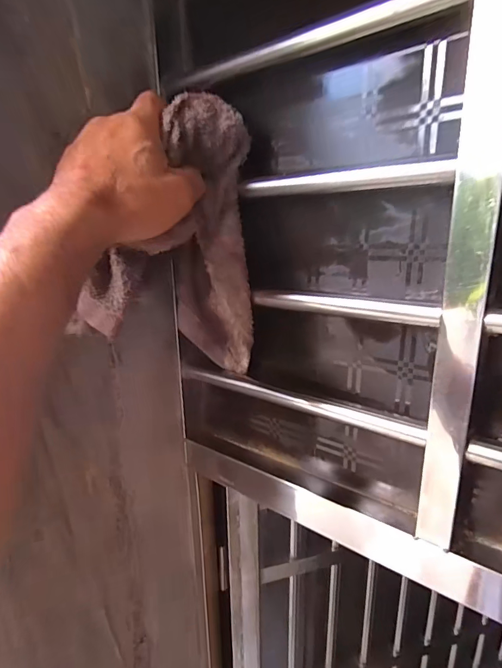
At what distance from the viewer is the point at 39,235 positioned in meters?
0.229

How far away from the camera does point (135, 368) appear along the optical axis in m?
0.404

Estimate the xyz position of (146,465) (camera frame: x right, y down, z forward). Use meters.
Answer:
(-0.108, 0.138, 0.418)

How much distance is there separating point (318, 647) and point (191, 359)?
49.6 centimetres

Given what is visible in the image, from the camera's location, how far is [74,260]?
0.242 m

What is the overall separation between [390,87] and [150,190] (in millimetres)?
169

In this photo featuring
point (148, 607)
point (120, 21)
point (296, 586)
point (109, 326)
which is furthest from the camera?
point (296, 586)

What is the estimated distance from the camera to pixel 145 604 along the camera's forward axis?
18.16 inches

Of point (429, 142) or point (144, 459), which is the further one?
point (144, 459)

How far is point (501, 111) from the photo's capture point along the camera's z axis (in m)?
0.214

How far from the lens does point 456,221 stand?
0.233 metres

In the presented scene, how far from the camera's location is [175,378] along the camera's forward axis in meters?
0.434

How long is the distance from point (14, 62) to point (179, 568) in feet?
1.678

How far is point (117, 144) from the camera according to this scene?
27.6 cm

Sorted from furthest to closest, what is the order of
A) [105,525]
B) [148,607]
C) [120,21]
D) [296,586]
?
[296,586] > [148,607] > [105,525] > [120,21]

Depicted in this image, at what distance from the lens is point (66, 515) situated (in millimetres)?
380

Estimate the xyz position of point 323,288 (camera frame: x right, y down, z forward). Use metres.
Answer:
(0.059, -0.035, 0.329)

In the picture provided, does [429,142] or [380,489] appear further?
[380,489]

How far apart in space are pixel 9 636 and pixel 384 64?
1.791ft

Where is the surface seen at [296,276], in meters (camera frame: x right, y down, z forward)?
(0.039, -0.047, 0.346)

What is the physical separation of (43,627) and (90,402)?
22.4cm

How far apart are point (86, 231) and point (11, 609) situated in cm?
34.3
